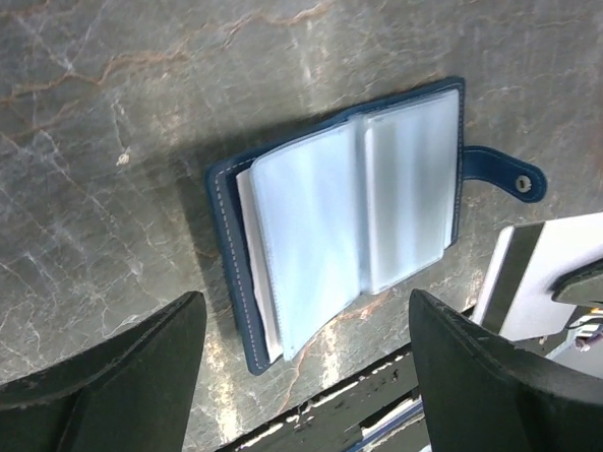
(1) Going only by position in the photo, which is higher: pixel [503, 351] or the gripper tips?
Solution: the gripper tips
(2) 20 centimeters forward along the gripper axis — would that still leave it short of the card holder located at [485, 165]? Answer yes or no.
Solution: no
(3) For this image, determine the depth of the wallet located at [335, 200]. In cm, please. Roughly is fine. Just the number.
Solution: 20
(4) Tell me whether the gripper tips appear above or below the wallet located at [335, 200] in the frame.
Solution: below
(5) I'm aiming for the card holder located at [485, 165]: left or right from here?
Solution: right
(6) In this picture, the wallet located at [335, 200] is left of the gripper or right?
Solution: right
